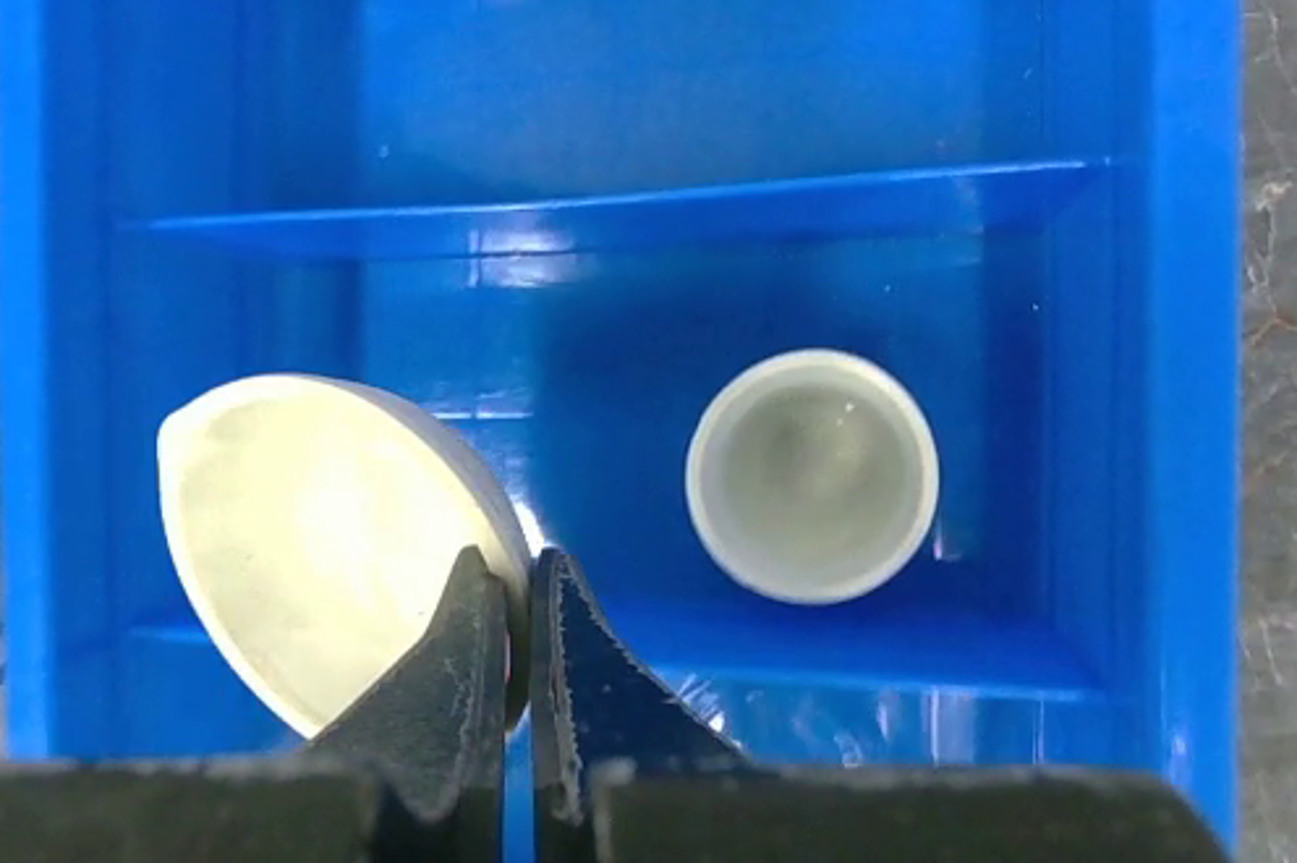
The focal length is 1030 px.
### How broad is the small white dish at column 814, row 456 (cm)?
Around 4.4 centimetres

